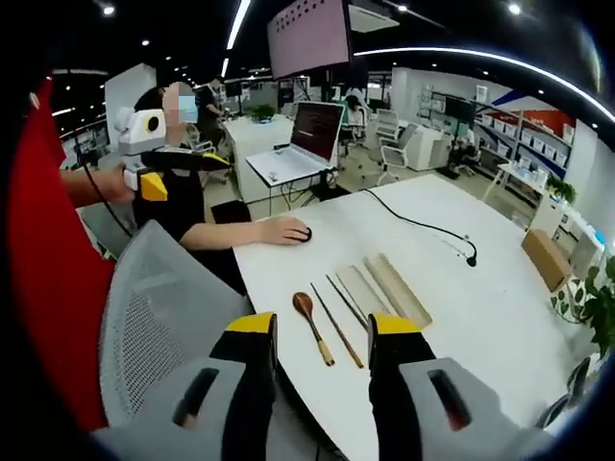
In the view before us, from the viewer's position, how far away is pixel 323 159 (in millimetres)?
776

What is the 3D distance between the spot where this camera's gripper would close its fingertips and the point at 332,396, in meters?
0.28

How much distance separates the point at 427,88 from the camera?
155.41 inches

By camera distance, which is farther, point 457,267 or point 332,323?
point 457,267

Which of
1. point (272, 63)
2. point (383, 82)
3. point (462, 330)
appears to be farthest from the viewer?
point (383, 82)

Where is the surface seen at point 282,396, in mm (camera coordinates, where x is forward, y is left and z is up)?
(269, 64, -313)

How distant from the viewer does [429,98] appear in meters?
4.03

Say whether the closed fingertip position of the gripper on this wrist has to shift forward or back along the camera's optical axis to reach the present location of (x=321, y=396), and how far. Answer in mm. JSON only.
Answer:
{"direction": "forward", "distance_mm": 130}

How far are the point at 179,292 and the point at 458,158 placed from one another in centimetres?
479.3

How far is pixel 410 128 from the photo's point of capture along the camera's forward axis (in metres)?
2.43

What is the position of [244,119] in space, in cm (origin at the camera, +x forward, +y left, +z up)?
(339.6, 142.5, 205.2)

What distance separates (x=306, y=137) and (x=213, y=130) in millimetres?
3442

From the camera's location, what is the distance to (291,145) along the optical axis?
3.188ft

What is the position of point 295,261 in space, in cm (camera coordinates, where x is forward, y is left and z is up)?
(52.8, 5.9, -9.7)

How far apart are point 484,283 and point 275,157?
94.0 cm

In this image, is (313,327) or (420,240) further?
(420,240)

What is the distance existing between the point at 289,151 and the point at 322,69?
1.458ft

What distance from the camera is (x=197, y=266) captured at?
34.5 cm

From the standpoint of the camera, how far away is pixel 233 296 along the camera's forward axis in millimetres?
407

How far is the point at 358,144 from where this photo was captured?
4144mm

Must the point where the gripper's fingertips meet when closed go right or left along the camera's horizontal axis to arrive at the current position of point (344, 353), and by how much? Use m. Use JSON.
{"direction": "right", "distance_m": 0.039}

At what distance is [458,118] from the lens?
2848 mm

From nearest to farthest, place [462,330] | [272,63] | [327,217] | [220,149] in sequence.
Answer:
1. [462,330]
2. [327,217]
3. [272,63]
4. [220,149]

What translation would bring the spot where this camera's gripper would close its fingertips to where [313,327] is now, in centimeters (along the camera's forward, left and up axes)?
(24.4, 2.0, -15.2)

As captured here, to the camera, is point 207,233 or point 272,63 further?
point 272,63

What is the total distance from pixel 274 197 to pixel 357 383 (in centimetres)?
234.4

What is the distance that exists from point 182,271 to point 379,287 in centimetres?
42.6
